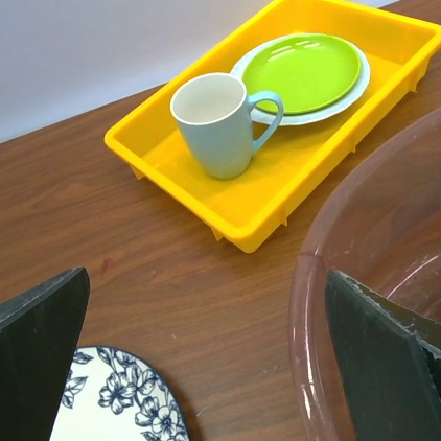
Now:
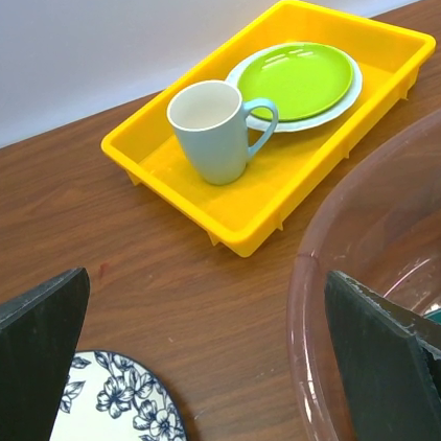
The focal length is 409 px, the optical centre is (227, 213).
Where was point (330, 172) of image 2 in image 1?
[336, 167]
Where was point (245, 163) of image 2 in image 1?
[249, 157]
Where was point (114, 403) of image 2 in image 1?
[116, 399]
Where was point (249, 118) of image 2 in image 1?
[253, 111]
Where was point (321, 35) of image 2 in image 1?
[328, 25]
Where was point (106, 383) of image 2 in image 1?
[108, 378]
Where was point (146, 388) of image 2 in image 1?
[148, 384]
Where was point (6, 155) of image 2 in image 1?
[11, 148]
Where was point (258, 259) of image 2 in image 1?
[262, 255]
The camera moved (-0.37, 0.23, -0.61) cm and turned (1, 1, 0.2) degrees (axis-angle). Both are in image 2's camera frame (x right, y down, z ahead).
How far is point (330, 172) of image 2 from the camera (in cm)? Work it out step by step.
In image 1: (336, 167)
Lens distortion: small
With the camera's turn undone = (336, 167) rotated by (-1, -1, -0.2) degrees = (328, 174)
Disparity in x = 328 − 330 = -2 px, too small to triangulate
Estimated depth ≈ 48.5 cm
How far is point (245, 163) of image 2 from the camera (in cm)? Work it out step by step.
In image 1: (249, 157)
Lens distortion: small
With the camera's turn undone = (249, 157) rotated by (-1, -1, -0.2) degrees = (242, 164)
Disparity in x = 242 − 245 = -3 px, too small to triangulate
Estimated depth ≈ 49.2 cm
